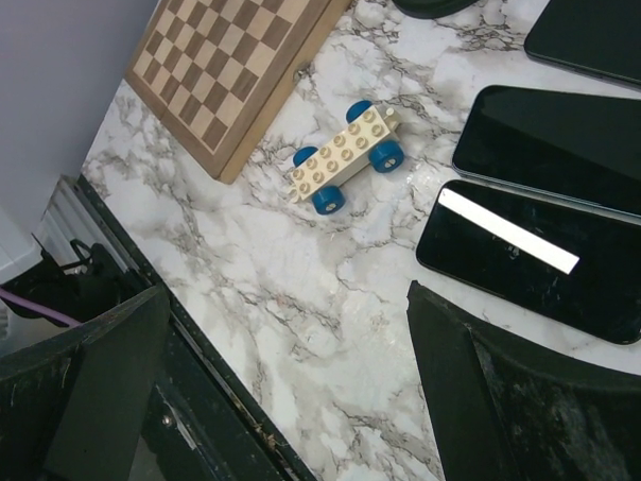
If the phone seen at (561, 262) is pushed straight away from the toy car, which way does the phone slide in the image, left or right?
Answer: right
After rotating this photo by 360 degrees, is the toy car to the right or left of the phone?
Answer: left
